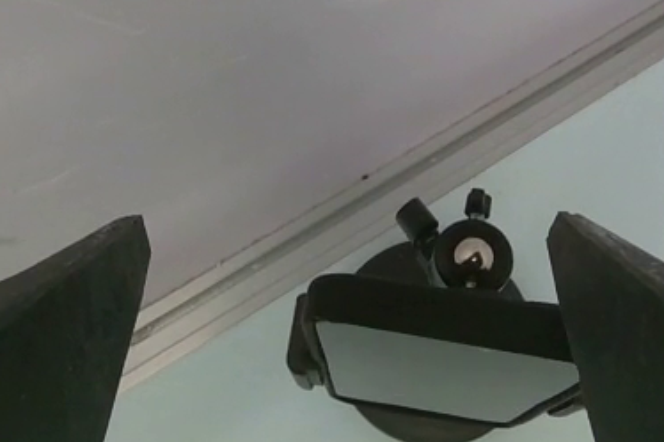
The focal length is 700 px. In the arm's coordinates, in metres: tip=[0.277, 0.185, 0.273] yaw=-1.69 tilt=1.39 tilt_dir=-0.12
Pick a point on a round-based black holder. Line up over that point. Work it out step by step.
Round-based black holder: pixel (430, 366)
Going straight down, the gripper lands at: (355, 395)
Offset right in the image: about 0.022 m
Offset up in the image: about -0.023 m (as if seen from straight overhead; perspective puts the point's pixel above the landing spot)
Image right, in the arm's axes = (cos(yaw), sin(yaw)) = (cos(-1.69), sin(-1.69)) = (-0.119, -0.993)
Image up, in the arm's axes = (-sin(yaw), cos(yaw)) = (0.993, -0.119)
Move = offset right * image right + offset up * image up = 0.022 * (-0.119, -0.993) + (-0.023) * (0.993, -0.119) = (-0.025, -0.019) m
Goal = tip + move = (0.277, 0.185) + (-0.025, -0.019) = (0.252, 0.166) m
Distance to move = sqrt((-0.025)^2 + (-0.019)^2) = 0.031 m
Lined up before the move (within 0.02 m)? 0.031 >= 0.02, so no
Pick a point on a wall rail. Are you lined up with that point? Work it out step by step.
Wall rail: pixel (581, 82)
Going straight down, the gripper lands at: (355, 395)
Offset right in the image: about 0.163 m
Offset up in the image: about 0.212 m
Image right, in the arm's axes = (cos(yaw), sin(yaw)) = (cos(-1.69), sin(-1.69)) = (-0.119, -0.993)
Image up, in the arm's axes = (-sin(yaw), cos(yaw)) = (0.993, -0.119)
Move = offset right * image right + offset up * image up = 0.163 * (-0.119, -0.993) + 0.212 * (0.993, -0.119) = (0.191, -0.187) m
Goal = tip + move = (0.277, 0.185) + (0.191, -0.187) = (0.468, -0.002) m
Distance to move = sqrt(0.191^2 + (-0.187)^2) = 0.267 m
Lined up (within 0.02 m)? 0.267 >= 0.02, so no
